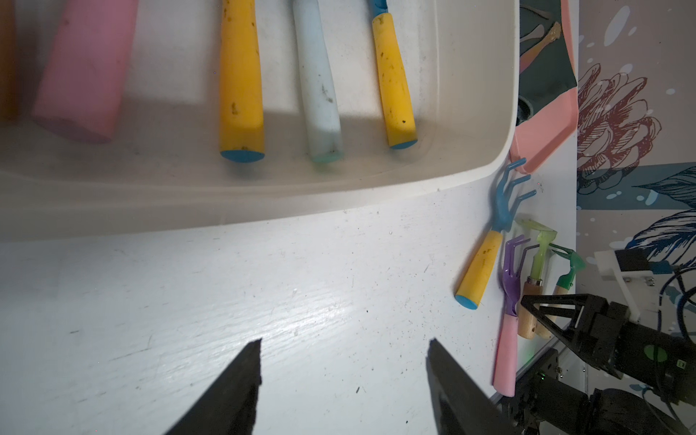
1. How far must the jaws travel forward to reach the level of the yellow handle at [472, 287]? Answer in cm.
about 15.4 centimetres
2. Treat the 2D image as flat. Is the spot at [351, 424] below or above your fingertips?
below
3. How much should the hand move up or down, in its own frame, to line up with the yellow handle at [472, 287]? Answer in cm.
down: 11.3 centimetres
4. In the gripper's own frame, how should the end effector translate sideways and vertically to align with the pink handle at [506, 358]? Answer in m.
right: 0.230 metres, down: 0.240 metres
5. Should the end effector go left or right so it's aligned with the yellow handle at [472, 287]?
right
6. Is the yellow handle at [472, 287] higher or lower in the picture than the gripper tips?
higher
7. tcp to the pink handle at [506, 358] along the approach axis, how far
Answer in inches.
about 6.2 inches
